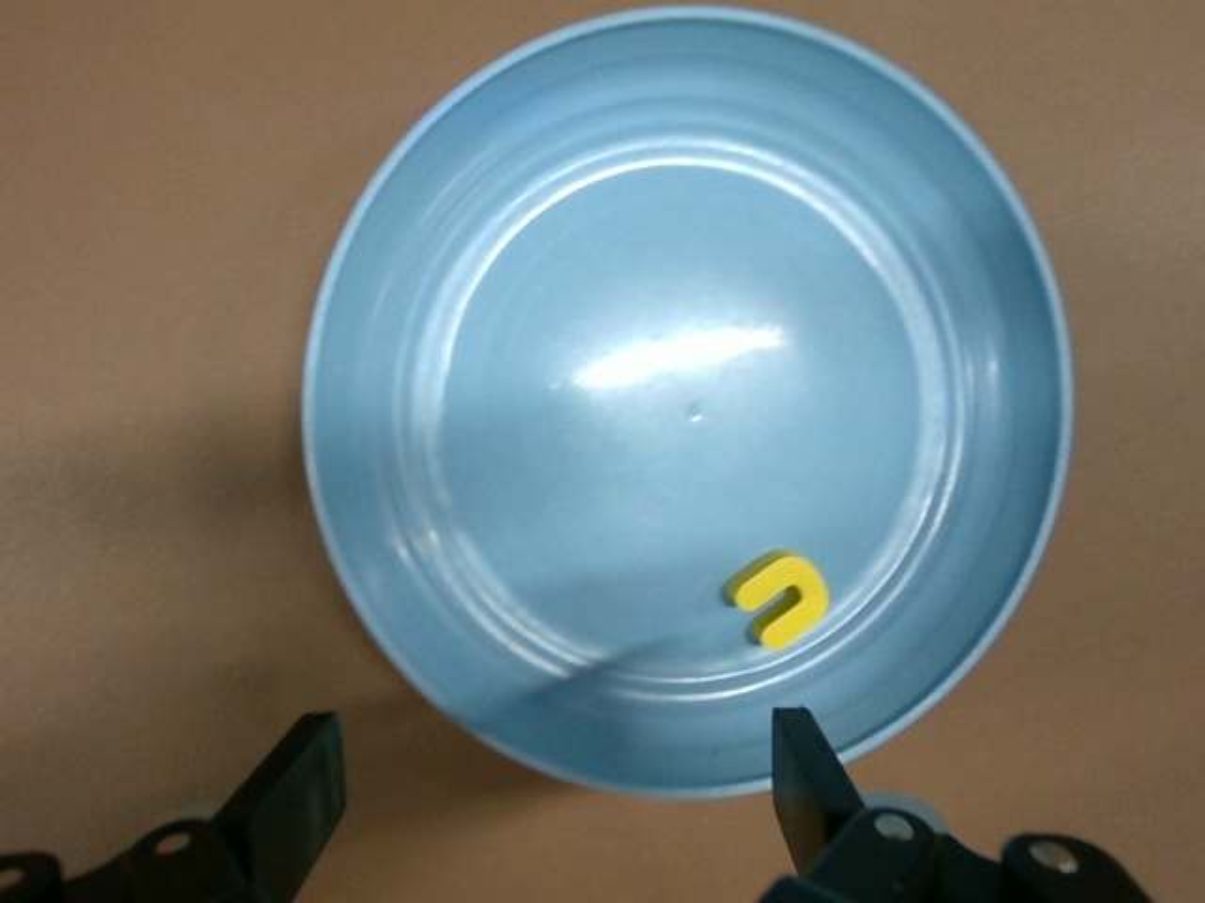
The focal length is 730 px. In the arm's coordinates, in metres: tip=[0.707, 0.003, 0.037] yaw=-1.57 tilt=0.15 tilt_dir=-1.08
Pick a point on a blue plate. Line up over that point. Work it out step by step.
Blue plate: at (688, 301)
Going straight down, the gripper lands at: (550, 676)
Offset right in the image ≈ 0.040 m
Offset up in the image ≈ 0.100 m
Image right, in the arm's axes = (cos(yaw), sin(yaw)) = (cos(-1.57), sin(-1.57)) = (0.001, -1.000)
Image up, in the arm's axes = (-sin(yaw), cos(yaw)) = (1.000, 0.001)
Move = offset right × image right + offset up × image up = 0.040 × (0.001, -1.000) + 0.100 × (1.000, 0.001) = (0.100, -0.040) m
Goal = tip + move = (0.707, 0.003) + (0.100, -0.040) = (0.807, -0.037) m
Length of the move = √(0.100² + (-0.040)²) = 0.108 m
Lined up to begin with (within 0.02 m)? 0.108 ≥ 0.02, so no
